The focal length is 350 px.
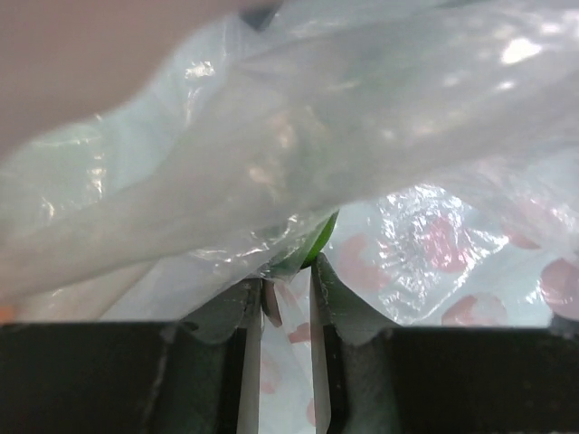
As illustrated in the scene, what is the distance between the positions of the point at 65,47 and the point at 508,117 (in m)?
0.223

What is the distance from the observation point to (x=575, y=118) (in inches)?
7.25

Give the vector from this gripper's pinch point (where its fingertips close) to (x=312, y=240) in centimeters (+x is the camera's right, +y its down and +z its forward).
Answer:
(1.2, -0.8, 0.2)

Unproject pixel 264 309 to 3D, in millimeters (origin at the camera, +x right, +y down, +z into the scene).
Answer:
(-11, 40, 152)

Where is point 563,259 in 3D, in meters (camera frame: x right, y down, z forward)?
(0.134, 0.021, 0.168)

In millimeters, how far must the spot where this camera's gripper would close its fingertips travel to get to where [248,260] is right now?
22

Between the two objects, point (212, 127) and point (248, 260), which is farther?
point (212, 127)

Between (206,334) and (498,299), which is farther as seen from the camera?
(498,299)

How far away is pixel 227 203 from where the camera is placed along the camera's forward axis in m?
0.163

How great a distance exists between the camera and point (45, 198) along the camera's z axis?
155mm

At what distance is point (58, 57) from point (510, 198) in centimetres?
22.8

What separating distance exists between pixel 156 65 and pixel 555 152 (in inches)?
8.19

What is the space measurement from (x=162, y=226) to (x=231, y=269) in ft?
0.125

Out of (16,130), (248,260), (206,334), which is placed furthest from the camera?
(16,130)

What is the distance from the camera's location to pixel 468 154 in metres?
0.178

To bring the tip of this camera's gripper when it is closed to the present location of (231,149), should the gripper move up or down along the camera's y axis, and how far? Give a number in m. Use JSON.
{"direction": "up", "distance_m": 0.050}

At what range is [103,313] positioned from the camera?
0.523ft

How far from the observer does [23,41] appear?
0.157 metres

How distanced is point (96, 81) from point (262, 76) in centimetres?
7.9

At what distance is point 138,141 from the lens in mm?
166

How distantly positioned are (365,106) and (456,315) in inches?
4.41

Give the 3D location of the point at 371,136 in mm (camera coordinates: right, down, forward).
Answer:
(40, -40, 172)

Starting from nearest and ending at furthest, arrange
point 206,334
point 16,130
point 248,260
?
point 206,334 < point 248,260 < point 16,130

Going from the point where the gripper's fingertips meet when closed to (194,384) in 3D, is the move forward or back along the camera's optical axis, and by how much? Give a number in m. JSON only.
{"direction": "back", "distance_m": 0.103}

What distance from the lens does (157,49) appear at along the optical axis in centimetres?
16.8

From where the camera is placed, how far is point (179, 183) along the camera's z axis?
16.4cm
